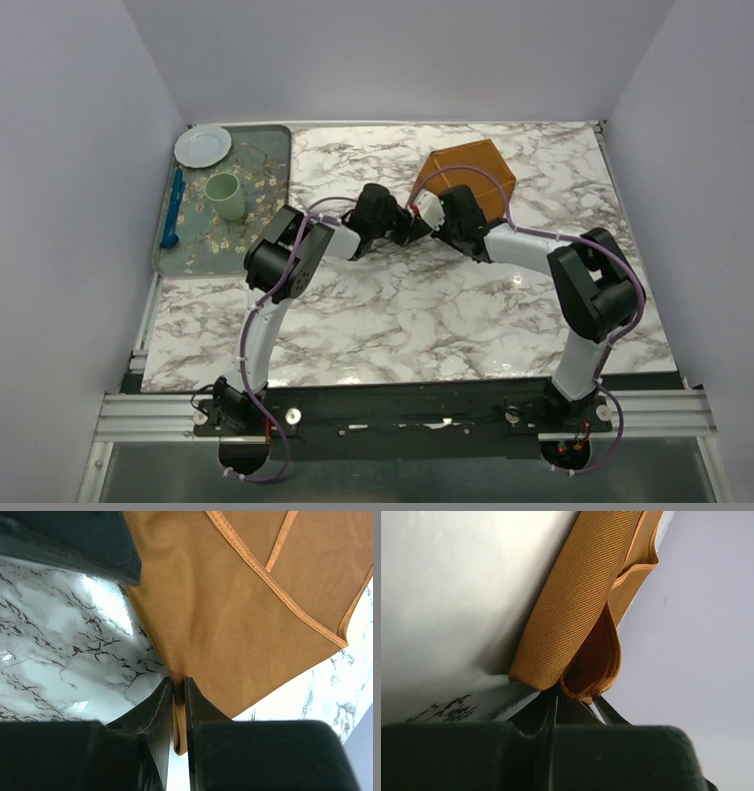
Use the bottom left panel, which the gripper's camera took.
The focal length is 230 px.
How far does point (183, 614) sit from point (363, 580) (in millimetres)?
250

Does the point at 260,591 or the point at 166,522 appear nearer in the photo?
the point at 166,522

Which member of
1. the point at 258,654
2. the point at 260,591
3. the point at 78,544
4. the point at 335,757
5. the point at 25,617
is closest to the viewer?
the point at 335,757

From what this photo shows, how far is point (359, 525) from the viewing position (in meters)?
0.228

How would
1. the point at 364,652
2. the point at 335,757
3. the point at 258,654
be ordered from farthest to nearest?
1. the point at 364,652
2. the point at 258,654
3. the point at 335,757

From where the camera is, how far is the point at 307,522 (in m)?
0.186

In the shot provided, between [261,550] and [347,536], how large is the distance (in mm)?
121

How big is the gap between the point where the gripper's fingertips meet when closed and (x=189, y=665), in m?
0.017

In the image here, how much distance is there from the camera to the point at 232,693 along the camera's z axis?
0.197m

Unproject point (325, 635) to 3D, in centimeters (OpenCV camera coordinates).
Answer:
(14.1, -1.8, 23.3)

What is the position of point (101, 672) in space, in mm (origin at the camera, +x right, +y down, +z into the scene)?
(-53, 12, 140)

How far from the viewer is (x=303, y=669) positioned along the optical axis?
23.6cm

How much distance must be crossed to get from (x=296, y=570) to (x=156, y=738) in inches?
7.37

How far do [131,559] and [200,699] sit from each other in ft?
0.243

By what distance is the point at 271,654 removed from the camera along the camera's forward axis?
0.211 metres

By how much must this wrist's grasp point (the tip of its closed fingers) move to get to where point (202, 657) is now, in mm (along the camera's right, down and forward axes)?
(16, -16, 21)

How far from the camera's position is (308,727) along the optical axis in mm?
33

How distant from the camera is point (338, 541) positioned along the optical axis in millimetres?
217

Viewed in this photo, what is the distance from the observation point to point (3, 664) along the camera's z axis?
11.2 cm

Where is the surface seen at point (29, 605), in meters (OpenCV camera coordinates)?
(-0.077, -0.023, 0.110)

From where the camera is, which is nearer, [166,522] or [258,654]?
[166,522]

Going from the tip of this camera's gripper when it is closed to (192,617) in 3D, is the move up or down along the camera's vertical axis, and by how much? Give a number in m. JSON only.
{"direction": "up", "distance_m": 0.042}

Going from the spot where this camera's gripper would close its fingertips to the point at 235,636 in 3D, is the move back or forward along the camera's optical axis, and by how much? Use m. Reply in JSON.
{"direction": "forward", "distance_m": 0.034}

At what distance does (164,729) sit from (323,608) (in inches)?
8.63

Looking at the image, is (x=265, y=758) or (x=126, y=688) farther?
(x=126, y=688)

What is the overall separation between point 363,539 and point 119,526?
0.264 metres

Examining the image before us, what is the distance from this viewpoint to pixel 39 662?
120mm
